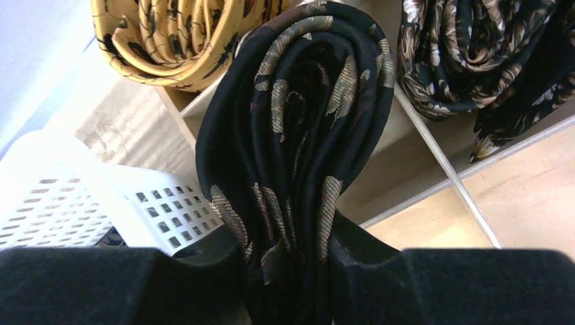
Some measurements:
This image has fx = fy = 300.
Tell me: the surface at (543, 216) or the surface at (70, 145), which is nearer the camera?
The surface at (70, 145)
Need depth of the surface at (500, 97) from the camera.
Approx. 5.0 in
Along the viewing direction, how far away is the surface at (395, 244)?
Approx. 7.7 in
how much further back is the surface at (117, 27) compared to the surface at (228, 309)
Approx. 3.5 in
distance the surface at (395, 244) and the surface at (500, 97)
Approx. 4.3 in
